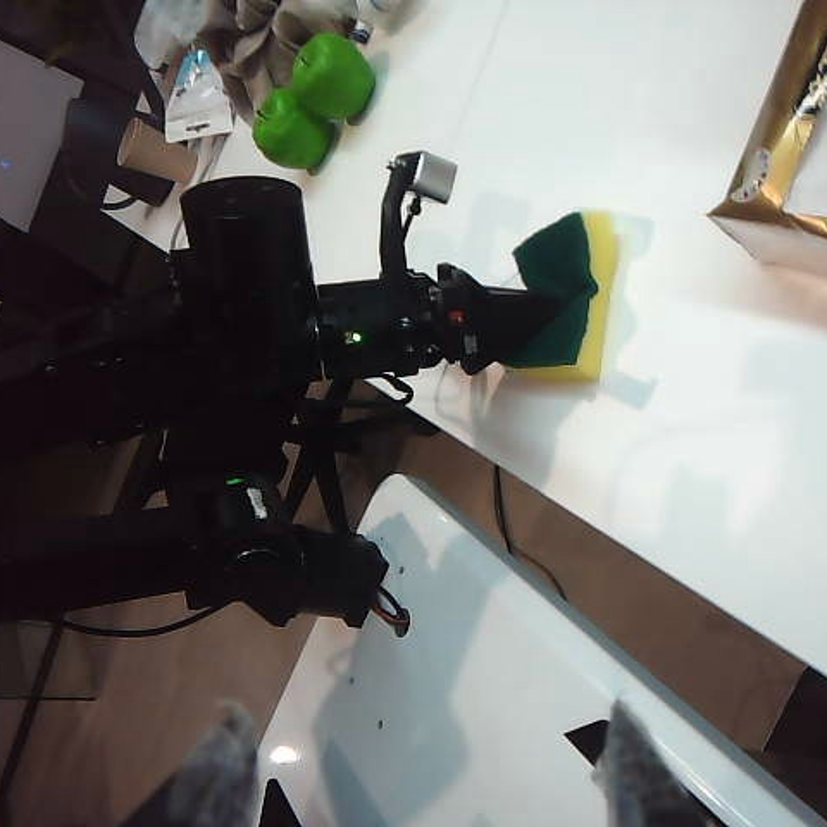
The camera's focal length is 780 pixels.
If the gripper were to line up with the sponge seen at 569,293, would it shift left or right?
right

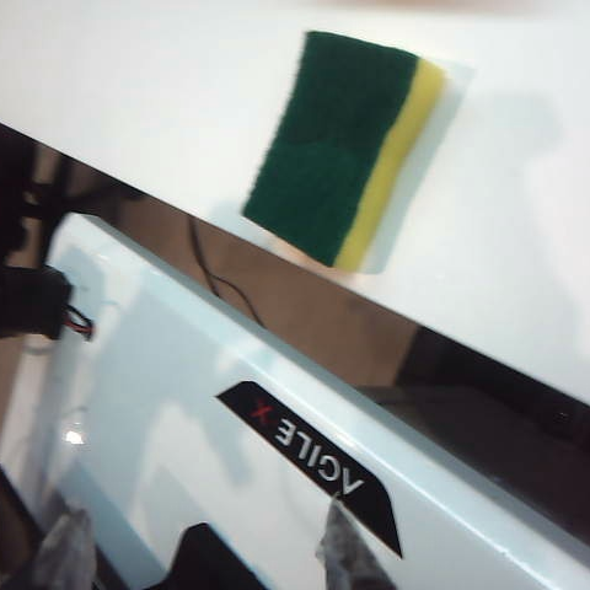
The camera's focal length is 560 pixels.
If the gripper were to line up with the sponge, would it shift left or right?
right

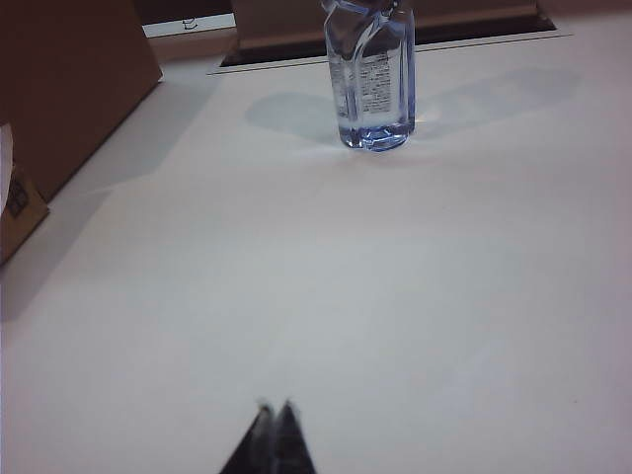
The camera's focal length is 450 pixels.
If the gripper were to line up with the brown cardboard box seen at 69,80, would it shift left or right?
left

